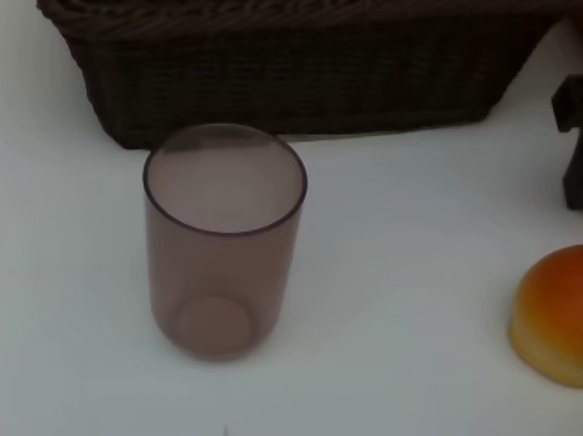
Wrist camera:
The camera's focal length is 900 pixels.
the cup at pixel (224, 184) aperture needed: 6.1 cm
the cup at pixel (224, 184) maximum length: 10.6 cm
